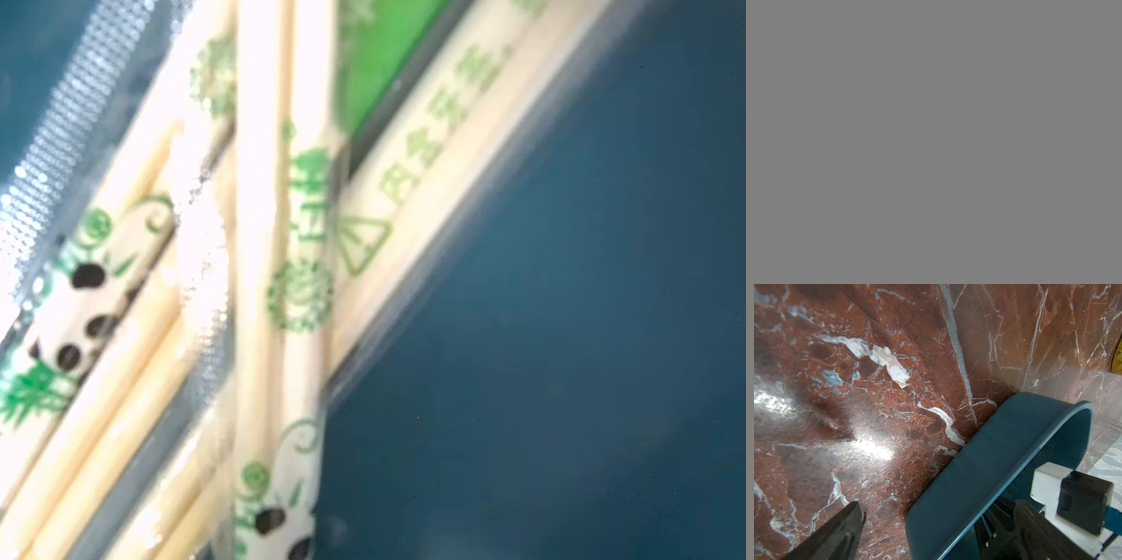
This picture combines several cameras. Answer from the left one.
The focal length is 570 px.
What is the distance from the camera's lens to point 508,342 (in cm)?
7.7

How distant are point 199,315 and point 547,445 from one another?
49 millimetres

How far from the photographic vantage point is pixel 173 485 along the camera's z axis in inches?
2.72

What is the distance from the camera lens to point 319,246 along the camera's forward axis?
6.1cm

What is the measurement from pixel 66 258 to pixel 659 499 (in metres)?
0.08

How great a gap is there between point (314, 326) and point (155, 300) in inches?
0.74

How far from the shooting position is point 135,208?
59 mm

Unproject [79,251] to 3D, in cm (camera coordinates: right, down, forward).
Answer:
(-3.3, -0.3, 5.9)

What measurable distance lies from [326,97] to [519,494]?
0.184ft

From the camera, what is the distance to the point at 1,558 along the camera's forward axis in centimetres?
7.0

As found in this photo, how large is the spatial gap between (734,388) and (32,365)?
0.09 meters

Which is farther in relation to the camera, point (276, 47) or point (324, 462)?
point (324, 462)

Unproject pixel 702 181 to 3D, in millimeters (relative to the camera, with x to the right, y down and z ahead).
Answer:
(36, -10, 74)

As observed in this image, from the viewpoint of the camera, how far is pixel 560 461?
0.08 meters

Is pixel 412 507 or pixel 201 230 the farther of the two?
pixel 412 507

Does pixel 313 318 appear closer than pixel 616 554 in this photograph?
Yes

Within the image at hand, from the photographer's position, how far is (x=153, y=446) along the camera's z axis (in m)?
0.07

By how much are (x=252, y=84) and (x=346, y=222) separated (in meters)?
0.02

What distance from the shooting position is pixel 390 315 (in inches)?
2.73

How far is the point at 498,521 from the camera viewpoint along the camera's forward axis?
0.08 metres

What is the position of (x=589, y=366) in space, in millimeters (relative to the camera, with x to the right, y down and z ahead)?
(27, 11, 79)
